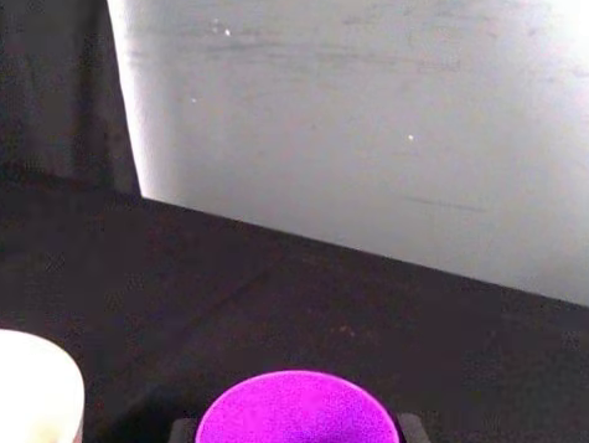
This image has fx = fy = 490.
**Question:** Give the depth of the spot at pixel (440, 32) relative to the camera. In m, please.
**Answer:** 0.650 meters.

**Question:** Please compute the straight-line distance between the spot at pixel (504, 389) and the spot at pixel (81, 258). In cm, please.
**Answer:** 37.1 centimeters.

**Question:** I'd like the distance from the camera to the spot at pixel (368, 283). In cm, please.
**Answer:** 40.5 centimeters.

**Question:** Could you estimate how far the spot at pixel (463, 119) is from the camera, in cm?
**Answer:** 67.1 centimeters.

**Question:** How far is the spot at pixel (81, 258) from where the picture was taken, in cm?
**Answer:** 45.2 centimeters.

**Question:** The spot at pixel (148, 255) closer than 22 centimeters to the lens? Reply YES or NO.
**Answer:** NO.

